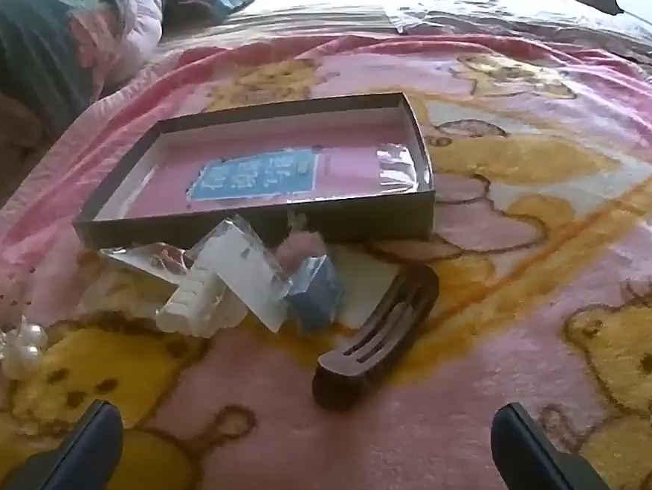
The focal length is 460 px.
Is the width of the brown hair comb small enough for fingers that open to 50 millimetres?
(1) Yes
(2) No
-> (1) Yes
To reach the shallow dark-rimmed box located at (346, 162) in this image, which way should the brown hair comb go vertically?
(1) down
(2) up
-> (2) up
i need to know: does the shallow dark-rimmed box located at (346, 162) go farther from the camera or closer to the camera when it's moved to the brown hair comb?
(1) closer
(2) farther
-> (1) closer
